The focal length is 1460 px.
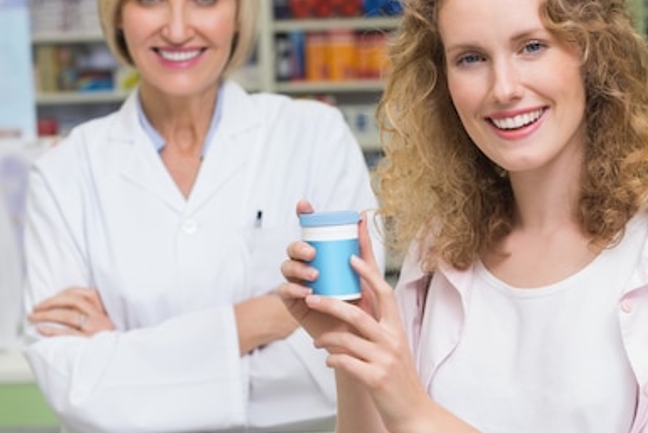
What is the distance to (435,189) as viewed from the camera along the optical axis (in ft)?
5.94

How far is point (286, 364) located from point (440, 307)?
671 millimetres

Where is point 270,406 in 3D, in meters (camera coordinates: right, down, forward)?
(-0.09, 0.31, 2.36)

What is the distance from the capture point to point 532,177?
171 centimetres

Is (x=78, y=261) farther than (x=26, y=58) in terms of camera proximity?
No

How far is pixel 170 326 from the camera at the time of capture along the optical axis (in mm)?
2313

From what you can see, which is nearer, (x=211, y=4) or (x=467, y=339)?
(x=467, y=339)

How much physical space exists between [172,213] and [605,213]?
992 millimetres

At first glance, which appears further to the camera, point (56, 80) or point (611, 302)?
point (56, 80)

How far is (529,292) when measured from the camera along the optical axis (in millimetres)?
1649

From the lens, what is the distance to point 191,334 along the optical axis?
231cm

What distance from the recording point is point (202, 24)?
244 cm

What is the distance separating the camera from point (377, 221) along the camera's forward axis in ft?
6.67

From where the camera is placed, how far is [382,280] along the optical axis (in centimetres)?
150

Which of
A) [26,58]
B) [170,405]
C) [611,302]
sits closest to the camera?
[611,302]

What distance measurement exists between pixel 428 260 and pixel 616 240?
24 cm

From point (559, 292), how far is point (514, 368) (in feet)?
0.33

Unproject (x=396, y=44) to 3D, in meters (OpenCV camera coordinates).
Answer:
(0.09, -0.21, 1.79)

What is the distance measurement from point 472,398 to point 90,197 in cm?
102

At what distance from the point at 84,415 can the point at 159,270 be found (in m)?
0.28

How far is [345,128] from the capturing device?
2.50 meters

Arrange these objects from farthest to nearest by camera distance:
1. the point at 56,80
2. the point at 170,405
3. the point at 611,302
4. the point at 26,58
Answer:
the point at 56,80 → the point at 26,58 → the point at 170,405 → the point at 611,302

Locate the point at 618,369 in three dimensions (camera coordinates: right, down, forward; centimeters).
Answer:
(32, 17, 158)
